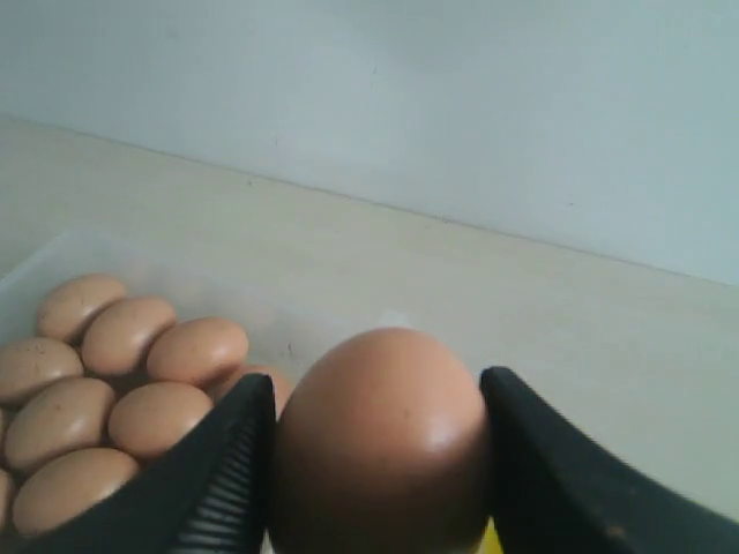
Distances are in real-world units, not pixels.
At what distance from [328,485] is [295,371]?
0.283m

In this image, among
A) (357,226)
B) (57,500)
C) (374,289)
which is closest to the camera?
(57,500)

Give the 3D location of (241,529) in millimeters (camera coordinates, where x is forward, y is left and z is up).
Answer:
(92, 20, -44)

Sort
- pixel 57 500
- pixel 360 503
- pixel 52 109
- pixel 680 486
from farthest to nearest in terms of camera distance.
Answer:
pixel 52 109 → pixel 680 486 → pixel 57 500 → pixel 360 503

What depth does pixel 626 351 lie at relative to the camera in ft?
1.274

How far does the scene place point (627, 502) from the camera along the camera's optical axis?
7.0cm

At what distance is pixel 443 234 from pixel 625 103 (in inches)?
6.68

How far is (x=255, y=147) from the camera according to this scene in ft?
1.685

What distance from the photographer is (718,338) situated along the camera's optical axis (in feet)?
1.303

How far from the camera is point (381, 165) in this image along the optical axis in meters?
0.474

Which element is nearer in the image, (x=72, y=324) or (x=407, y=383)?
(x=407, y=383)

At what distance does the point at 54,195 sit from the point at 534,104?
414mm

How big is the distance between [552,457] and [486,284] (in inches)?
14.14

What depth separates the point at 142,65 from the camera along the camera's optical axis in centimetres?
50.2

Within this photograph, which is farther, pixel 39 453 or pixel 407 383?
pixel 39 453

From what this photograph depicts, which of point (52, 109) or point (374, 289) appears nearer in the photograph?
point (374, 289)

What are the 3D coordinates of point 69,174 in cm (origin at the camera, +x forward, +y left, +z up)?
(53.8, 27.9, 7.6)

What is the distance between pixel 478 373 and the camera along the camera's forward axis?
37.4 centimetres

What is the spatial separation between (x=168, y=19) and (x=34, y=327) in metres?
0.258

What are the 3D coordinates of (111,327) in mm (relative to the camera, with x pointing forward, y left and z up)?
(334, 149, -41)

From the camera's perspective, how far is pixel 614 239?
43.9 centimetres

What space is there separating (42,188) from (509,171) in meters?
0.413

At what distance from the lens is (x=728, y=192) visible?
1.249ft
